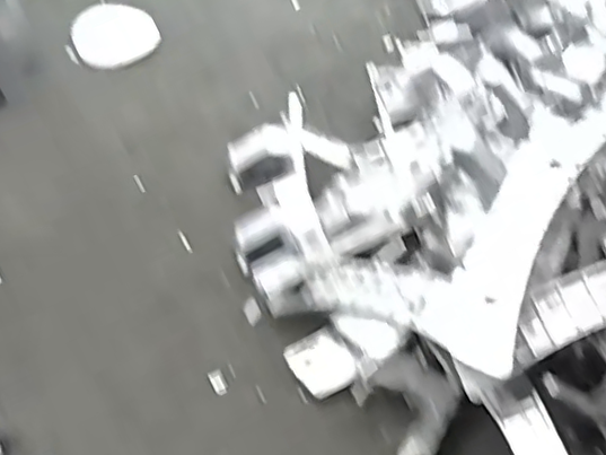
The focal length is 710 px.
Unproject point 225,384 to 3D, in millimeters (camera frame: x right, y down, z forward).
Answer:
(-47, 94, 428)

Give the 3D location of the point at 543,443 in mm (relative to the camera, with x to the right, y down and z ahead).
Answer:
(123, 111, 362)

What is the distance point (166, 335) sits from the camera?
447 millimetres

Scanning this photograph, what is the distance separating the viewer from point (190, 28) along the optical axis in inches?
25.50

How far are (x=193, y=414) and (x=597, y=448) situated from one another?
0.231m

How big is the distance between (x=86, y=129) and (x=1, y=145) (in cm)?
6.6

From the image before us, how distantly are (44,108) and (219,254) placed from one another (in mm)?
203

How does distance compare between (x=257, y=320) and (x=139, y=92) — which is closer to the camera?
(x=257, y=320)

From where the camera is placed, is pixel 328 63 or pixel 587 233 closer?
pixel 587 233

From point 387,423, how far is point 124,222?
230 millimetres

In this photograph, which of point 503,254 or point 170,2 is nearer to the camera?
point 503,254

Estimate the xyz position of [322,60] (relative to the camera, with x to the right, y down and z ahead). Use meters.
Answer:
(0.017, -0.146, 0.620)

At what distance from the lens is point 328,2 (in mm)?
670

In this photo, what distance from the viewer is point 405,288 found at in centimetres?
37.3

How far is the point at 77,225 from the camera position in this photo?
0.501m

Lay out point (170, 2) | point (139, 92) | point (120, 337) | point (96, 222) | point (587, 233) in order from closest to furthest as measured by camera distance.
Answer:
point (587, 233) → point (120, 337) → point (96, 222) → point (139, 92) → point (170, 2)

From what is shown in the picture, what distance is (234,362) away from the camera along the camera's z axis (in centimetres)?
43.6

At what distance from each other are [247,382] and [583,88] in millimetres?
250

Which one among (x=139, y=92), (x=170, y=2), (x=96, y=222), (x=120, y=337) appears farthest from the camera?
(x=170, y=2)

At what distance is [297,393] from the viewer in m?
0.423

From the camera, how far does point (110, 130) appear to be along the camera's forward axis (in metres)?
0.556

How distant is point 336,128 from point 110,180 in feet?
0.599

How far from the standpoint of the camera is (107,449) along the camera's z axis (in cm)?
40.4
